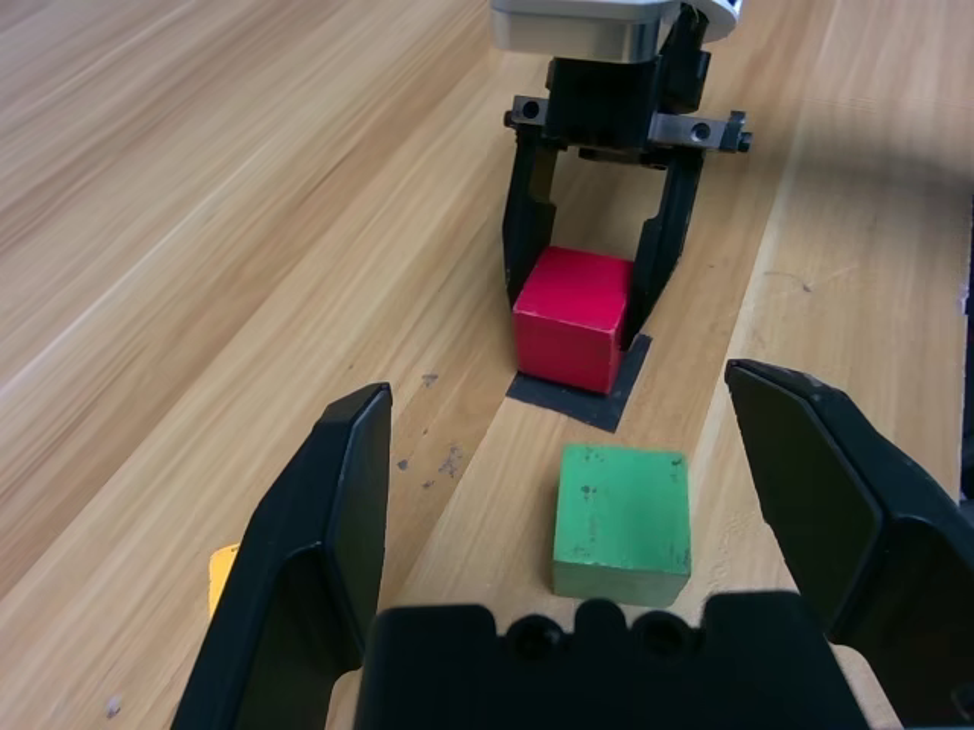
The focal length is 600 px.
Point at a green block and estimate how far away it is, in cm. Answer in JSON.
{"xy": [624, 502], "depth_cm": 19.1}
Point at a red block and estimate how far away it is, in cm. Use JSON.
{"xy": [569, 307], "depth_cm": 23.4}
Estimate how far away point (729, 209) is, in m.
0.317
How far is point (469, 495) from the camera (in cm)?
23.6
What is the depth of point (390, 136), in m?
0.383
